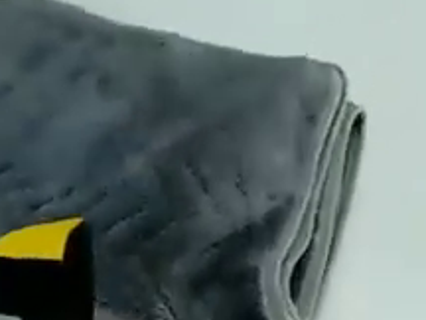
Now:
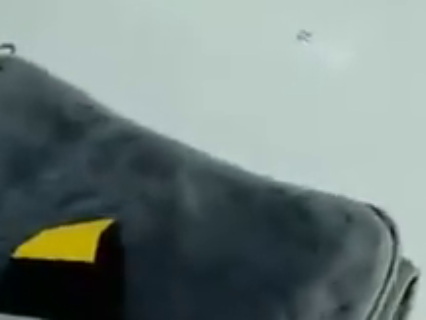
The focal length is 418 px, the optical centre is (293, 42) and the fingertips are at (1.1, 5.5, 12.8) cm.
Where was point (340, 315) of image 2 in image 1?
[308, 123]
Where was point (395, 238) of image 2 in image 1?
[343, 78]
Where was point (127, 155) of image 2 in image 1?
[123, 41]
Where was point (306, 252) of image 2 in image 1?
[275, 80]
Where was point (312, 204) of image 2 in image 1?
[277, 57]
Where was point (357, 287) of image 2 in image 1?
[319, 103]
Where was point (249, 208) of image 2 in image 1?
[228, 61]
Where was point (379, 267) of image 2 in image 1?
[333, 93]
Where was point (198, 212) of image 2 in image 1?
[187, 67]
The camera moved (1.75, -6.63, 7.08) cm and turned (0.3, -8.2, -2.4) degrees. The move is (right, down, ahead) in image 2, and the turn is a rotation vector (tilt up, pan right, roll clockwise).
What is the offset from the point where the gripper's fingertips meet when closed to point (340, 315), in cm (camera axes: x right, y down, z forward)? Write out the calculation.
In image 1: (308, 123)
Lens distortion: too large to triangulate
Estimated depth: about 14.3 cm
Right of the camera: about 1.9 cm
Down from the camera: about 11.1 cm
Offset = (right, down, depth) - fingertips = (1.9, 11.1, 14.3) - (1.1, 5.5, 12.8) = (0.8, 5.6, 1.5) cm
Would closing now pinch that exact spot? no
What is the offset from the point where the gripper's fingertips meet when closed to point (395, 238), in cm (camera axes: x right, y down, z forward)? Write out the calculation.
In image 1: (343, 78)
Lens distortion: too large to triangulate
Estimated depth: about 17.7 cm
Right of the camera: about 4.8 cm
Down from the camera: about 9.2 cm
Offset = (right, down, depth) - fingertips = (4.8, 9.2, 17.7) - (1.1, 5.5, 12.8) = (3.7, 3.7, 4.9) cm
Would closing now pinch that exact spot? no
